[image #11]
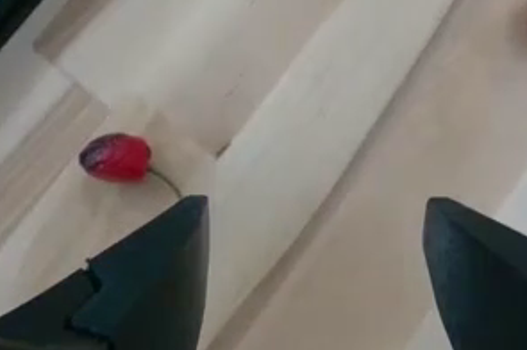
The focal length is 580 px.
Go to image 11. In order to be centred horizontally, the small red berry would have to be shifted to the right.
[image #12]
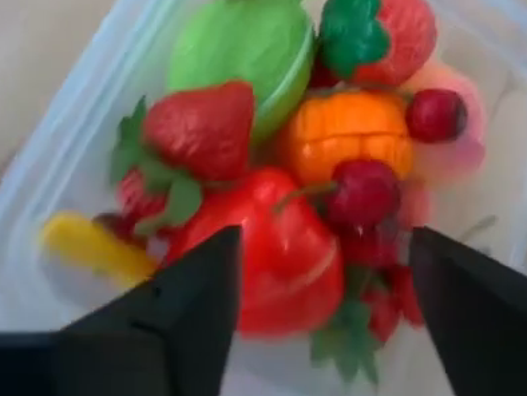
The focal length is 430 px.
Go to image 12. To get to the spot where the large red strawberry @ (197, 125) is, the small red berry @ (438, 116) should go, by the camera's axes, 8.0 cm left, 0.6 cm down and 3.4 cm back.
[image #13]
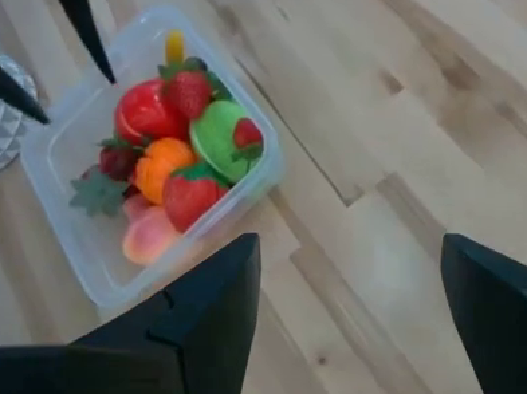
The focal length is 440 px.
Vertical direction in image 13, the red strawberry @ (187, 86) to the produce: down.
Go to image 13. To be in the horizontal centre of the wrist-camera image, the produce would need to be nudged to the right.
